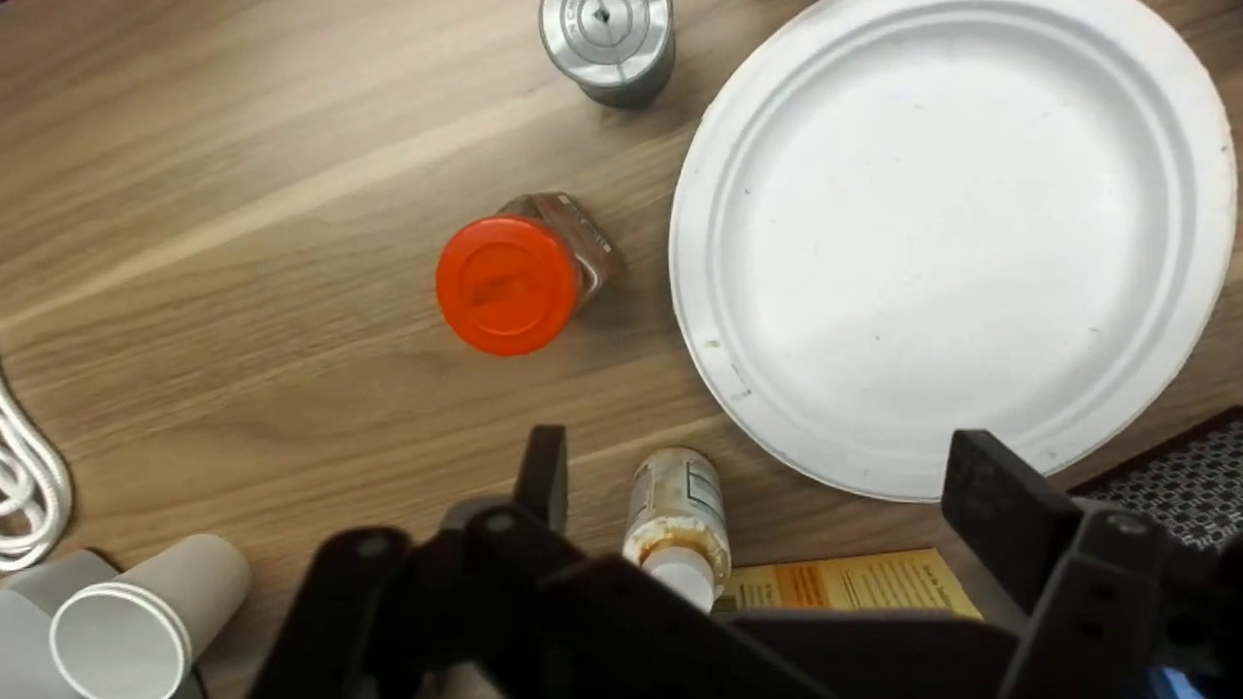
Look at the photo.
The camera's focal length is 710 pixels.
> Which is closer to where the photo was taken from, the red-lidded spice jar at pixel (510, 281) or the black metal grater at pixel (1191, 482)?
The red-lidded spice jar
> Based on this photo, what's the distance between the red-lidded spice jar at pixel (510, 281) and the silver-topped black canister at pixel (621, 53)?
8.8 cm
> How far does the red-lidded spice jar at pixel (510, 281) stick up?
10.8 cm
